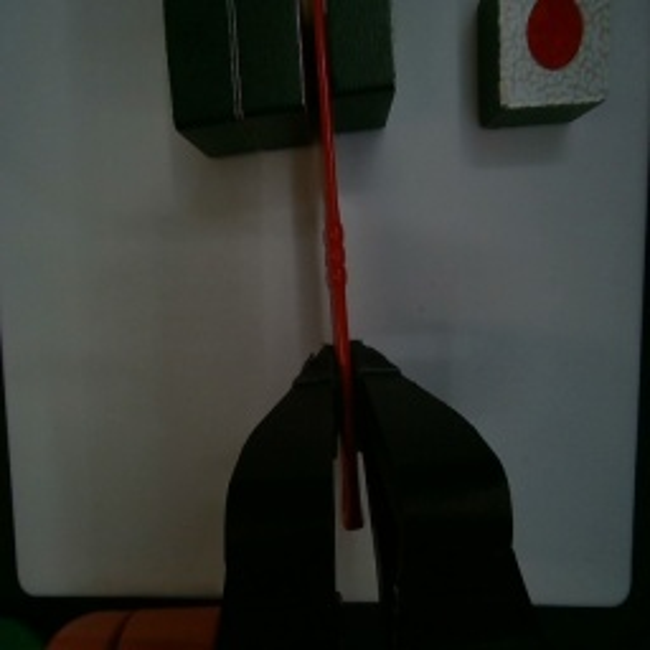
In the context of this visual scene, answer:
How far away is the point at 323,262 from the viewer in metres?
0.16

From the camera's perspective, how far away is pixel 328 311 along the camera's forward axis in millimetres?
163

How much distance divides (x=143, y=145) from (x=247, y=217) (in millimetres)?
47

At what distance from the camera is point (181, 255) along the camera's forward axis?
0.534ft

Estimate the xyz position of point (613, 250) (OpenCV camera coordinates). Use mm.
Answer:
(114, -23, 157)

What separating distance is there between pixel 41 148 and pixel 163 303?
0.224 ft

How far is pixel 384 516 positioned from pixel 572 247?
11.5cm

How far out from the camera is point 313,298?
0.16 m

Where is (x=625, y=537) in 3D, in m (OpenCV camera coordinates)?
(0.127, 0.067, 0.167)

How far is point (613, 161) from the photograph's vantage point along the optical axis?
0.504 feet

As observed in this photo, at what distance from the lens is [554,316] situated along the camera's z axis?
0.16m

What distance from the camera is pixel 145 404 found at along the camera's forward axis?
16.9 centimetres

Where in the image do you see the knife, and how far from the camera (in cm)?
(331,229), 12.1 cm

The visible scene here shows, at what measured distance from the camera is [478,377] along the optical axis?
0.16 metres

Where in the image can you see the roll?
(267,64)
